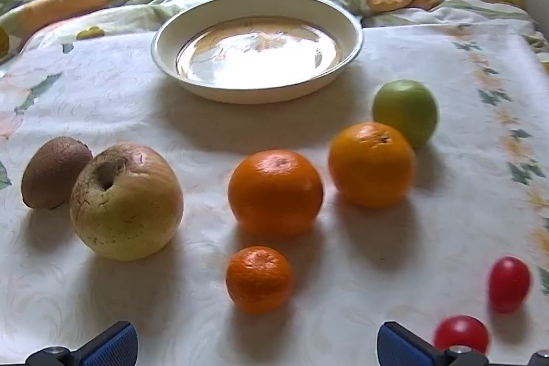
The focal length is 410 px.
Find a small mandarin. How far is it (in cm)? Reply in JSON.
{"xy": [259, 279], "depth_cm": 21.1}
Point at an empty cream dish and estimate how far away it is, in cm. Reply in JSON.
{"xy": [257, 47], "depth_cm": 37.7}
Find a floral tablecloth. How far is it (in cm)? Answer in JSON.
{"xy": [437, 233], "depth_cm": 25.0}
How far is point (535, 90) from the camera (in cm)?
32.4
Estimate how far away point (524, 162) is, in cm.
27.9
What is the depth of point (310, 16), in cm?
39.0
